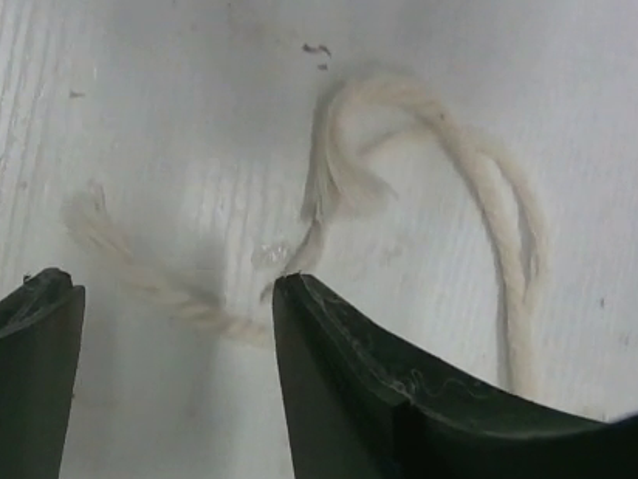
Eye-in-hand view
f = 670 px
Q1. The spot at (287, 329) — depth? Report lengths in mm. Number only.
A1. 129

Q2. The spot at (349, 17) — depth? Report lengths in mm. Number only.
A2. 205

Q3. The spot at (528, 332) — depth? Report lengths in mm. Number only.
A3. 233

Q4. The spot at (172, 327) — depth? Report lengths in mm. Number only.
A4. 195

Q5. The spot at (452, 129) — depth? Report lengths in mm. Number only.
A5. 219

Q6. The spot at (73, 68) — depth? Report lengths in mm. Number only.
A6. 180

